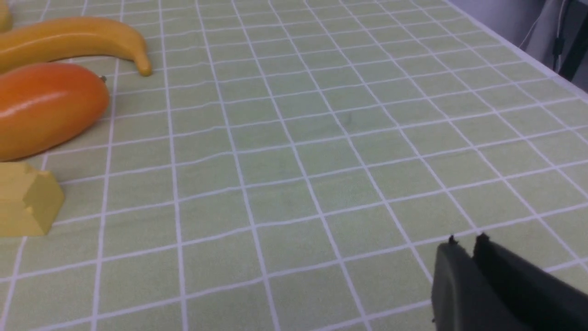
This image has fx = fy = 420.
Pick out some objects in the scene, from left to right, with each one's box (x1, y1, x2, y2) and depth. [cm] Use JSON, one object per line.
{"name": "yellow wooden block", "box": [0, 162, 64, 237], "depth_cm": 26.2}
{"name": "yellow banana", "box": [0, 17, 152, 76], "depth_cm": 43.5}

